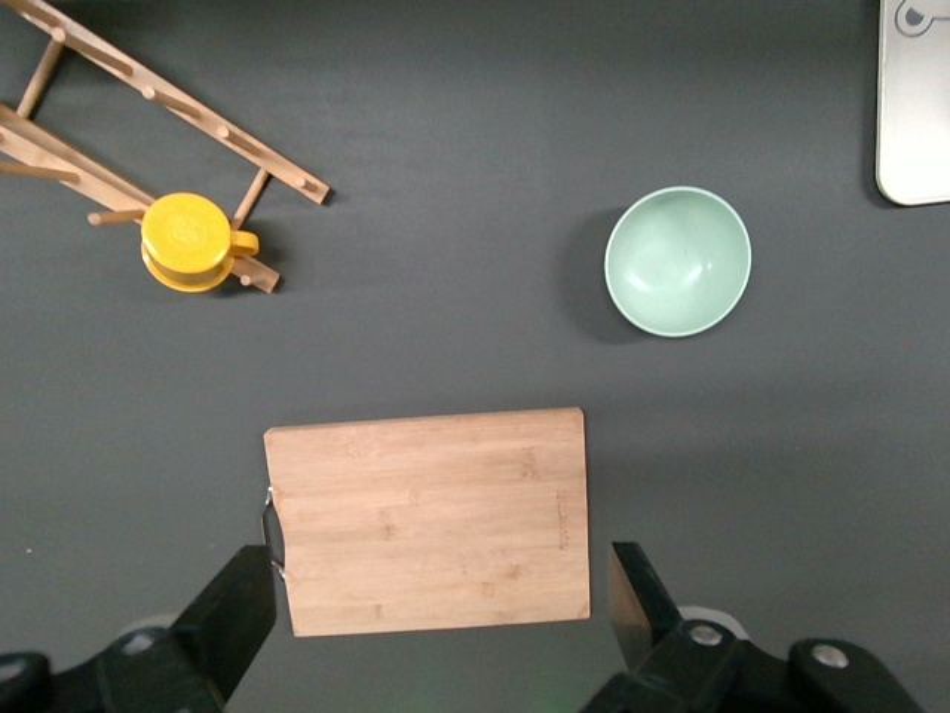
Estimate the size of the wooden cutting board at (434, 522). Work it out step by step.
True size ≈ 32.5 cm
Opposite edges: (282, 532), (586, 513)
Size in pixels = √((586 - 282)² + (532 - 513)²) = 305 px
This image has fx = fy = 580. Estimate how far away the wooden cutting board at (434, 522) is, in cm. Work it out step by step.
Depth = focal length × true size / size in pixels = 580 × 32.5 / 305 = 61.8 cm
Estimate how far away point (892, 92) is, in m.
0.545
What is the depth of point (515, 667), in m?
0.659
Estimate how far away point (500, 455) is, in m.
0.598
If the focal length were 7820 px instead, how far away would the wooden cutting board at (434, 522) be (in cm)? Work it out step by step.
Depth = focal length × true size / size in pixels = 7820 × 32.5 / 305 = 833.3 cm
